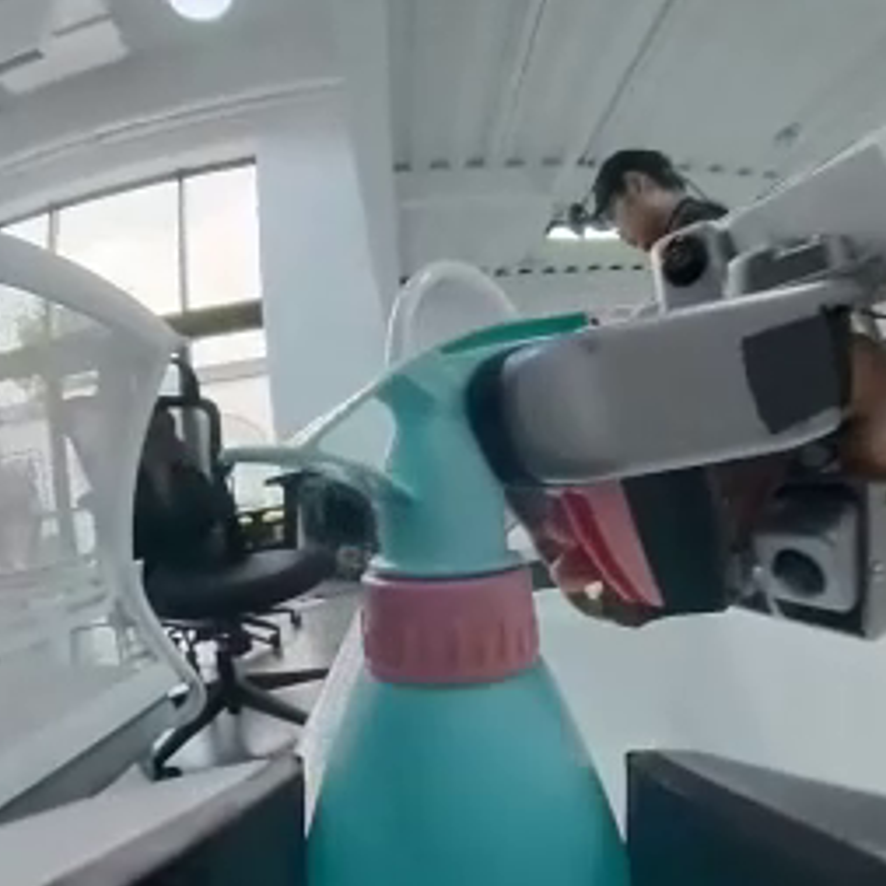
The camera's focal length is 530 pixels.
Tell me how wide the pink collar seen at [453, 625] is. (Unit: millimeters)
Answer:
20 millimeters.
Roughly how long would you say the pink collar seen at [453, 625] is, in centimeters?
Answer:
3.4 centimeters.
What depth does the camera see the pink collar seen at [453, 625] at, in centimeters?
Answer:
9.9 centimeters.
